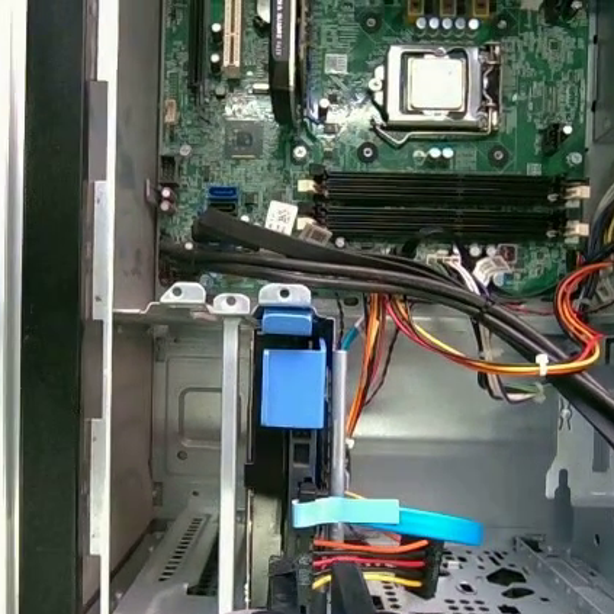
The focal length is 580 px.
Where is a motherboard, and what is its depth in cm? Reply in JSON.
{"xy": [417, 127], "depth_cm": 32.7}
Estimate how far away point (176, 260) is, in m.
0.311
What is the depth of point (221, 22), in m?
0.328
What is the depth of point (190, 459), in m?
0.349
